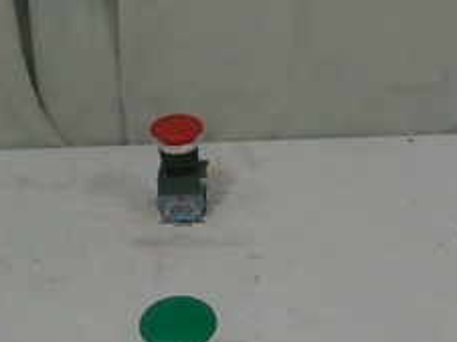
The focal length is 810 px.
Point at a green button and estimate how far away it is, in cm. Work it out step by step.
Location: (178, 324)
Opposite edges: (140, 324), (215, 324)
Apparent size = 215 - 140 = 75 px
True size ~ 3.7 cm
Distance = focal length * true size / apparent size = 810 * 3.7 / 75 = 40.0 cm
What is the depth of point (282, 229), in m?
0.598
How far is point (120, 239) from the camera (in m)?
0.590
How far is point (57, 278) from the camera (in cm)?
55.4
